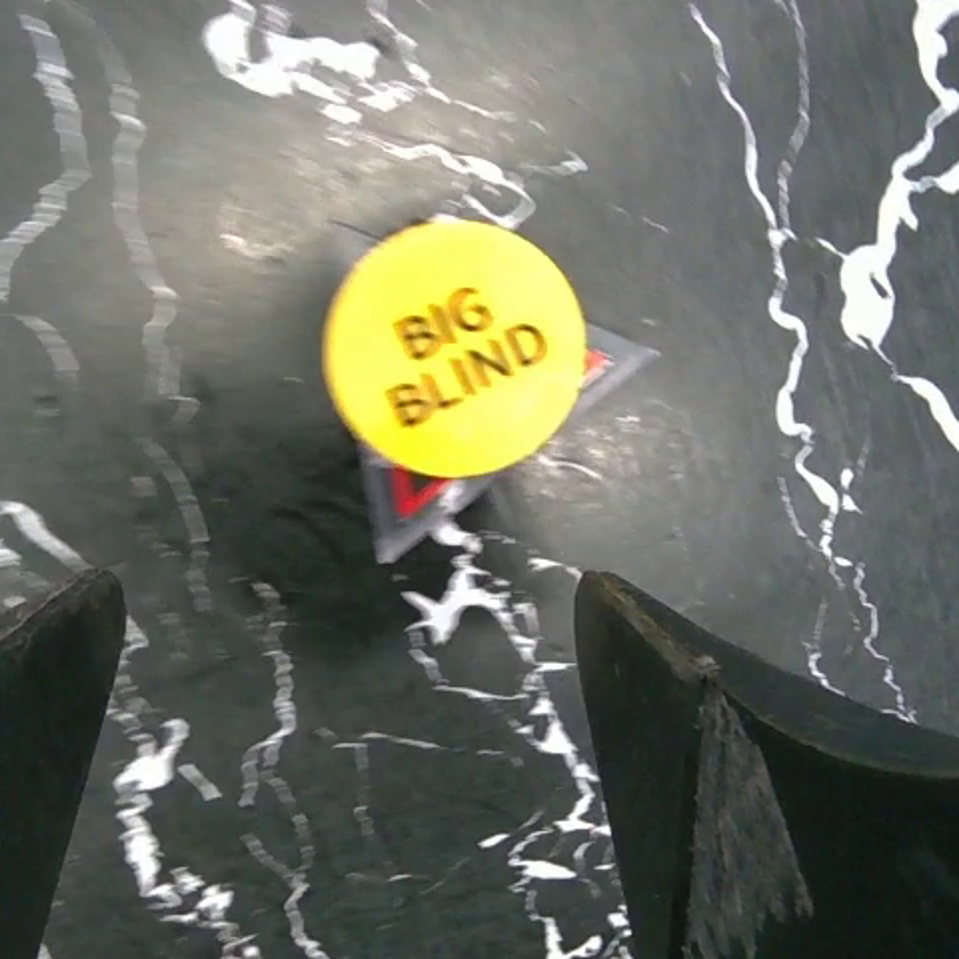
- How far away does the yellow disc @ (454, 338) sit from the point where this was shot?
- 16.9 cm
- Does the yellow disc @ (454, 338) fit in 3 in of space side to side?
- yes
